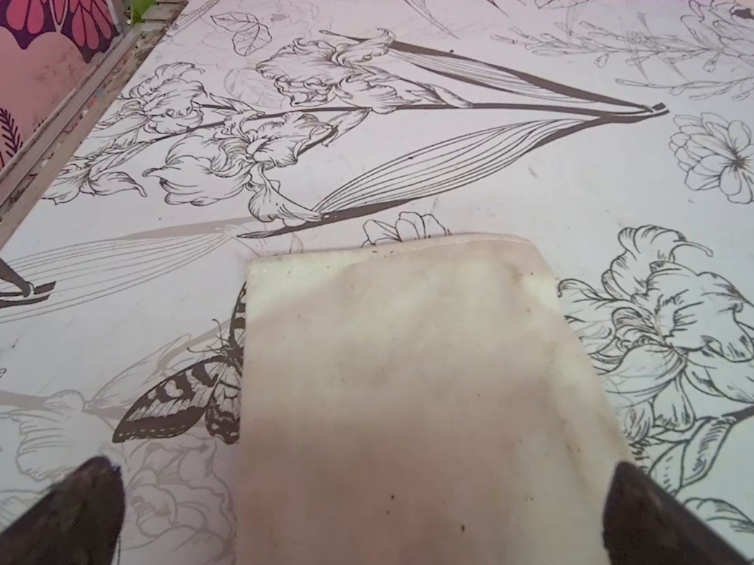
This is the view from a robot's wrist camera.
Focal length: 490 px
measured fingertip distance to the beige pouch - 71 mm.
